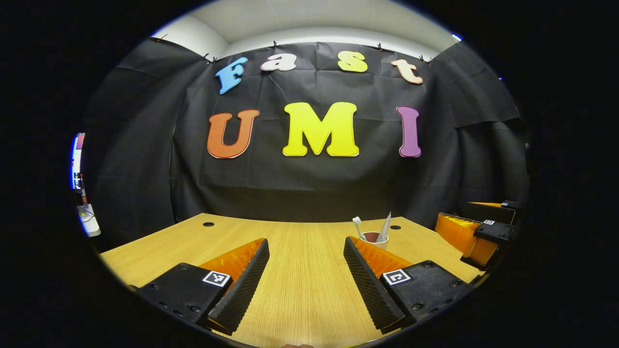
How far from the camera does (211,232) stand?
0.360 meters

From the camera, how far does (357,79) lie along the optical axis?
0.415m

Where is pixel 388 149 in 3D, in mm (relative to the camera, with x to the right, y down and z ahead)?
(254, -100, 433)

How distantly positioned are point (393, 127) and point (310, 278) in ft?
1.683

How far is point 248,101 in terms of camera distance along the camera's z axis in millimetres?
435

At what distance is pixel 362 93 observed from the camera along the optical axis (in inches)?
16.46

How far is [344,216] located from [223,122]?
0.546 metres

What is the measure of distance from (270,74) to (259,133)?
270 mm

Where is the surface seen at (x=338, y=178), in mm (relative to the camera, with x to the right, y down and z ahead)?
(92, 2, 461)

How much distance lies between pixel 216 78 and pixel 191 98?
0.483 feet

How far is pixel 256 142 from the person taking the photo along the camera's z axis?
17.30 inches

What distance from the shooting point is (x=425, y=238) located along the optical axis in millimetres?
330

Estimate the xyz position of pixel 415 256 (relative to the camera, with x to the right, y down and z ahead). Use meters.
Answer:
(0.252, 0.212, 0.251)

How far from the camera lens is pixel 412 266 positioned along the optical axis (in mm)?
67

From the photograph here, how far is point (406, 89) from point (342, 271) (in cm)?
71.5

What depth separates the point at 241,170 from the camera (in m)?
0.443

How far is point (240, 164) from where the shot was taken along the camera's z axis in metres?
0.443

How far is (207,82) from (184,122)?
0.764 ft
